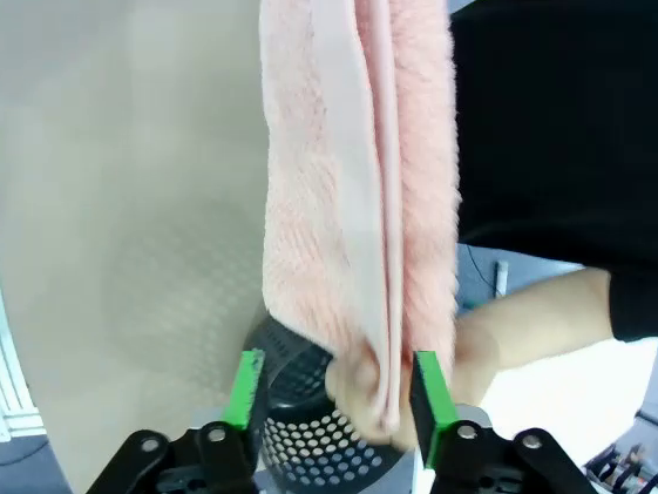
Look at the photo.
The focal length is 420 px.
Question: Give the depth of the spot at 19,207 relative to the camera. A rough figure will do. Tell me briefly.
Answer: Roughly 471 millimeters.

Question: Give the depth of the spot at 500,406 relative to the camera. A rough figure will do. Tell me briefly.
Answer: Roughly 909 millimeters.

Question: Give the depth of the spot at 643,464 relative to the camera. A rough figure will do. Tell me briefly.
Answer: Roughly 2712 millimeters.

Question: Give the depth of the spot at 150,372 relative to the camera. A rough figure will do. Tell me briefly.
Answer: Roughly 580 millimeters.

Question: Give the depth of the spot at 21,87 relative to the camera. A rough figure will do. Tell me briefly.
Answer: Roughly 442 millimeters.

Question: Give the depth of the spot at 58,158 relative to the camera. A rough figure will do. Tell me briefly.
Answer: Roughly 484 millimeters.

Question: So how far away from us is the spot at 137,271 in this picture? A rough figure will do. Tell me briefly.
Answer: That's 553 millimeters.

